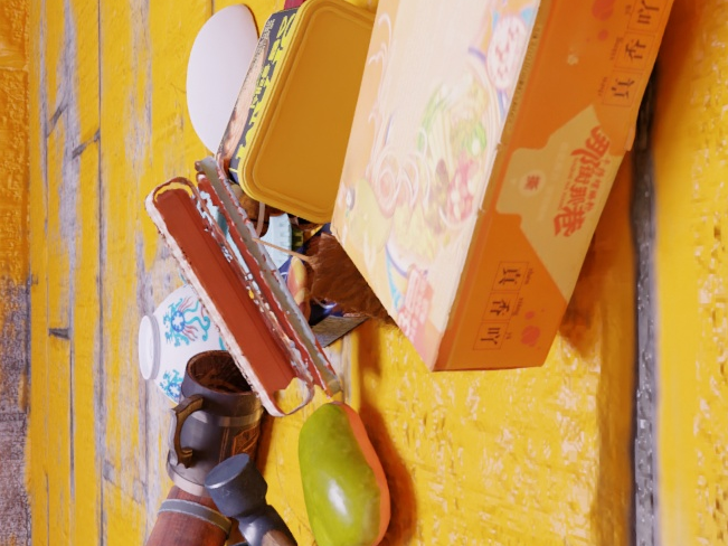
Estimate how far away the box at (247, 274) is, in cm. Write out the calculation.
Edge pixels: (176, 177), (308, 403)
True span across the line of sight ≈ 17.8 cm
Span in pixels = √((308 - 176)² + (403 - 177)²) = 262 px
Focal length ≈ 1030 px
Distance = focal length · true span / span in pixels = 1030 · 17.8 / 262 = 70.0 cm
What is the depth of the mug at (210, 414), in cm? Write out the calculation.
Edge pixels: (224, 350), (200, 496)
True span across the line of sight ≈ 13.0 cm
Span in pixels = √((224 - 200)² + (496 - 350)²) = 148 px
Distance = focal length · true span / span in pixels = 1030 · 13.0 / 148 = 90.5 cm
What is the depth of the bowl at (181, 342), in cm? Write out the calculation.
Edge pixels: (206, 308), (143, 378)
True span across the line of sight ≈ 9.5 cm
Span in pixels = √((206 - 143)² + (378 - 308)²) = 94 px
Distance = focal length · true span / span in pixels = 1030 · 9.5 / 94 = 104.1 cm
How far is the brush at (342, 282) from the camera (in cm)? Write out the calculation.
Edge pixels: (321, 228), (387, 324)
True span across the line of sight ≈ 7.3 cm
Span in pixels = √((387 - 321)² + (324 - 228)²) = 116 px
Distance = focal length · true span / span in pixels = 1030 · 7.3 / 116 = 64.8 cm
